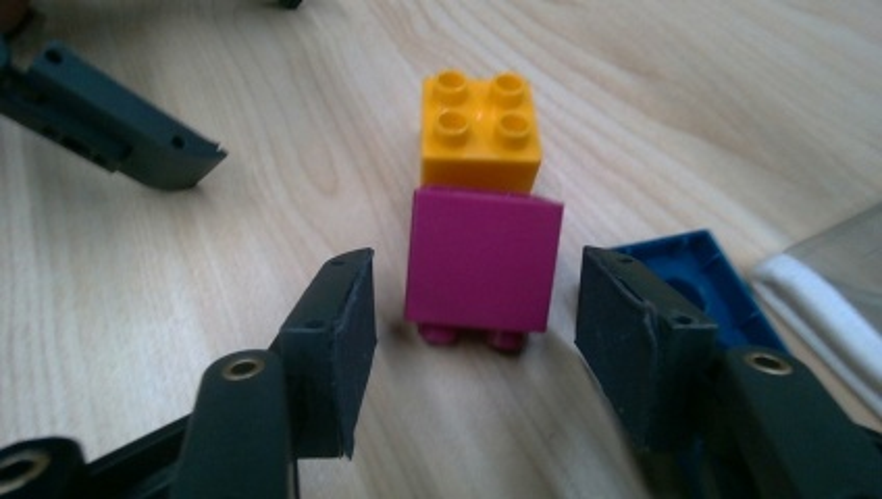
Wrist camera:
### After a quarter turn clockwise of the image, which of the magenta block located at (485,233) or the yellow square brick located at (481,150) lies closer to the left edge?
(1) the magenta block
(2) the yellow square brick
1

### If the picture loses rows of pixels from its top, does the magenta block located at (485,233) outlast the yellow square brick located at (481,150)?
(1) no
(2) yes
2

